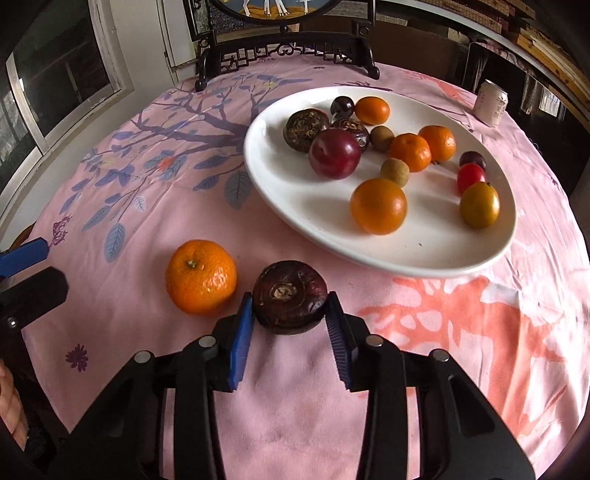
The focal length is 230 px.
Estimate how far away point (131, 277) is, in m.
0.144
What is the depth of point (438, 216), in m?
0.153
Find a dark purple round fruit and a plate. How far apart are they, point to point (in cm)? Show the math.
Dark purple round fruit: pixel (290, 294), depth ≈ 11.1 cm
Plate: pixel (433, 244), depth ≈ 13.9 cm
Offset across the image ≈ 10.4 cm
Depth offset = 13.9 − 11.1 = 2.8 cm
Total distance = √(offset across the image² + depth offset²) = √(10.4² + 2.8²) = 10.8 cm
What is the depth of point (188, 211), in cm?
17.6
